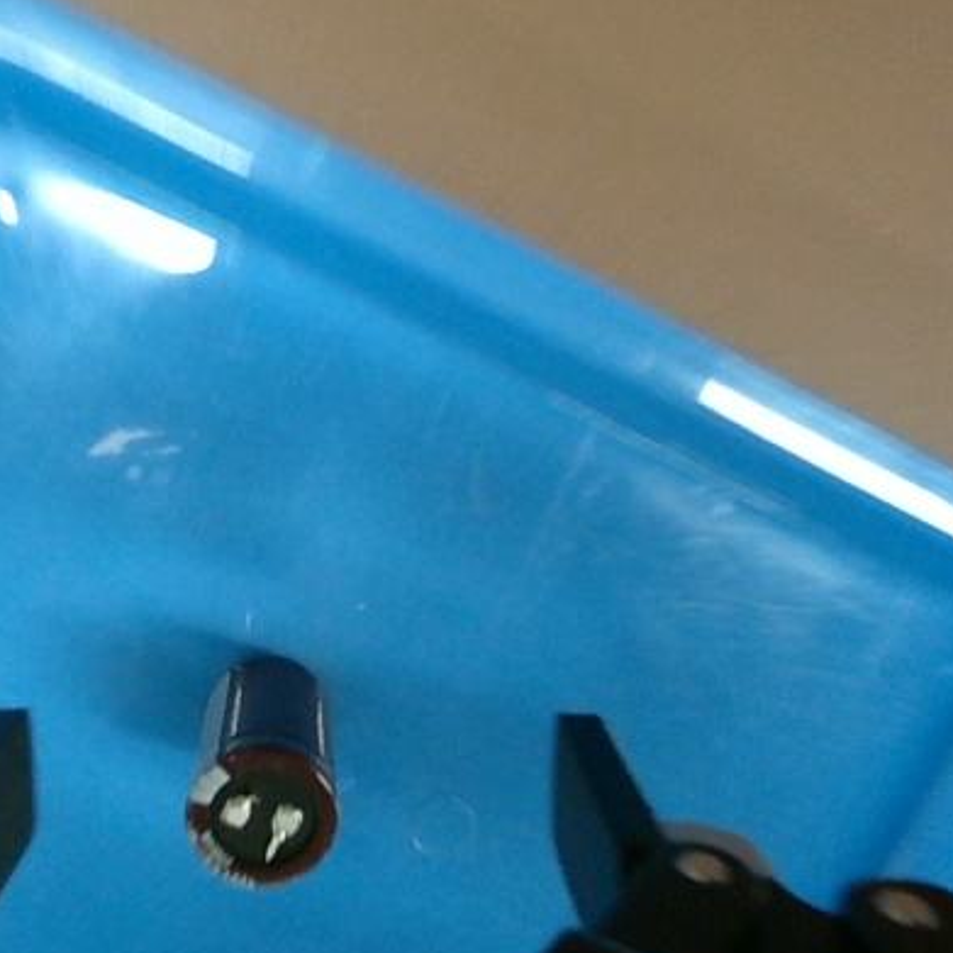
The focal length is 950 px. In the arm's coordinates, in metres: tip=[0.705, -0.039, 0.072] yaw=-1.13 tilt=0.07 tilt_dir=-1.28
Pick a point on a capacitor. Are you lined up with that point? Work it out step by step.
Capacitor: pixel (264, 805)
Going straight down, the gripper lands at: (291, 679)
Gap right in the image ≈ -0.005 m
Gap up in the image ≈ -0.016 m
Image right, in the arm's axes = (cos(yaw), sin(yaw)) = (cos(-1.13), sin(-1.13)) = (0.427, -0.904)
Image up, in the arm's axes = (-sin(yaw), cos(yaw)) = (0.904, 0.427)
Move = gap right × image right + gap up × image up = -0.005 × (0.427, -0.904) + (-0.016) × (0.904, 0.427) = (-0.017, -0.002) m
Goal = tip + move = (0.705, -0.039) + (-0.017, -0.002) = (0.688, -0.041) m
Length of the move = √((-0.017)² + (-0.002)²) = 0.017 m
Lined up (within 0.02 m)? 0.017 < 0.02, so yes
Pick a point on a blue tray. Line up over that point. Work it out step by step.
Blue tray: pixel (81, 391)
Going straight down, the gripper lands at: (291, 679)
Gap right in the image ≈ -0.047 m
Gap up in the image ≈ 0.063 m
Image right, in the arm's axes = (cos(yaw), sin(yaw)) = (cos(-1.13), sin(-1.13)) = (0.427, -0.904)
Image up, in the arm's axes = (-sin(yaw), cos(yaw)) = (0.904, 0.427)
Move = gap right × image right + gap up × image up = -0.047 × (0.427, -0.904) + 0.063 × (0.904, 0.427) = (0.037, 0.069) m
Goal = tip + move = (0.705, -0.039) + (0.037, 0.069) = (0.742, 0.030) m
Length of the move = √(0.037² + 0.069²) = 0.078 m
Lined up already (within 0.02 m)? 0.078 ≥ 0.02, so no
